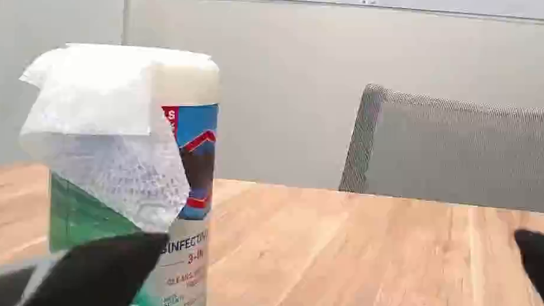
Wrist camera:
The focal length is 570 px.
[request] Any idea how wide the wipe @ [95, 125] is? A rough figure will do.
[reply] 3 inches
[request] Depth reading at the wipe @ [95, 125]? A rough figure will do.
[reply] 12 inches
